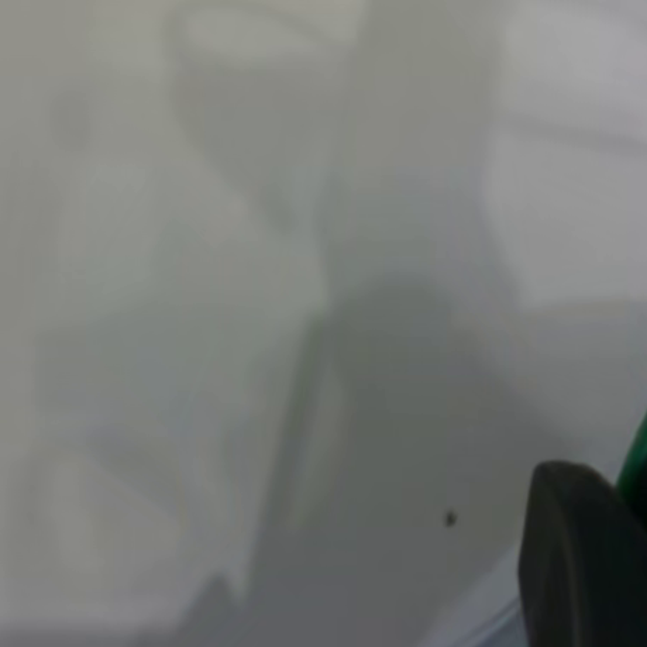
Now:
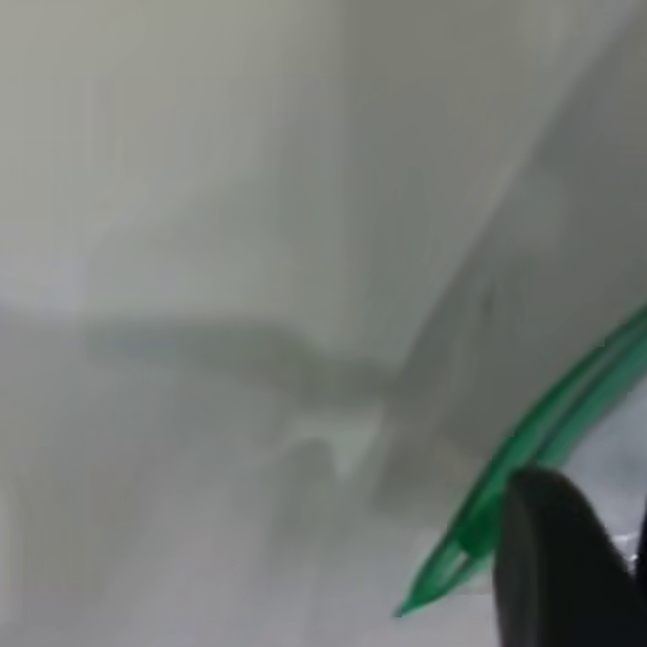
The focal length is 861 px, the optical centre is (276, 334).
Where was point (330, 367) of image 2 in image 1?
out of view
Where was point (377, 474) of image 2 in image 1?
out of view
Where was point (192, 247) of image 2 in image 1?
out of view
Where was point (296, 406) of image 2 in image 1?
out of view
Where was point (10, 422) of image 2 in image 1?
out of view
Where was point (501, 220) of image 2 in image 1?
out of view
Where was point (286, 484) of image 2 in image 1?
out of view
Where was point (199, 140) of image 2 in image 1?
out of view
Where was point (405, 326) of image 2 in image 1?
out of view
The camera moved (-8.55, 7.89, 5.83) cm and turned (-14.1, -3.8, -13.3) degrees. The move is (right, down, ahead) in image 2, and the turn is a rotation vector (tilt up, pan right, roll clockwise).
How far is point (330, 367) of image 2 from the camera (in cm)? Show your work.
Match in image 1: out of view, so can't triangulate
Depth ≈ 19.7 cm
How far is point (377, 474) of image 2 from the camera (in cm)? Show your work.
Match in image 1: out of view, so can't triangulate
Depth ≈ 19.8 cm
